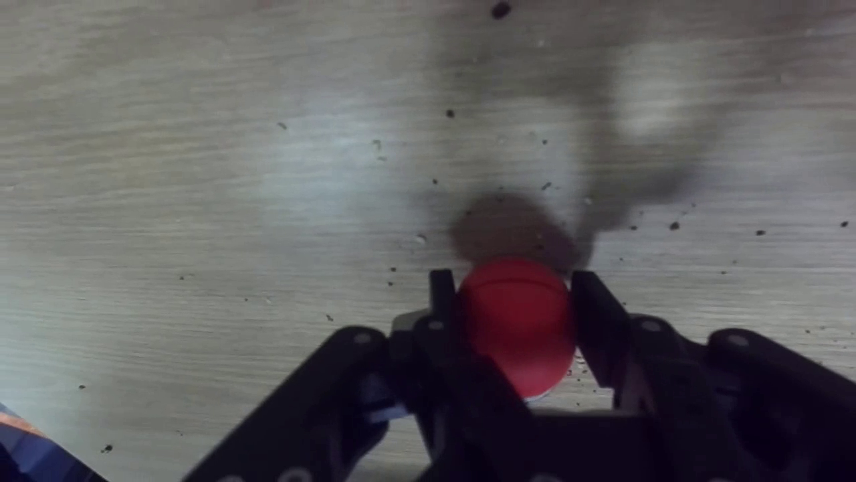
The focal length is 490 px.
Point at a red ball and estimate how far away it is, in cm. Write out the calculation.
Position in the image: (512, 295)
Opposite edges: (506, 257), (535, 397)
Apparent size = √((535 - 506)² + (397 - 257)²) = 143 px
True size ≈ 4.4 cm
Depth = focal length × true size / apparent size = 490 × 4.4 / 143 = 15.1 cm
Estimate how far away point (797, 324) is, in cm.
17.5
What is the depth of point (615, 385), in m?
0.14
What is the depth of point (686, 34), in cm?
11.3
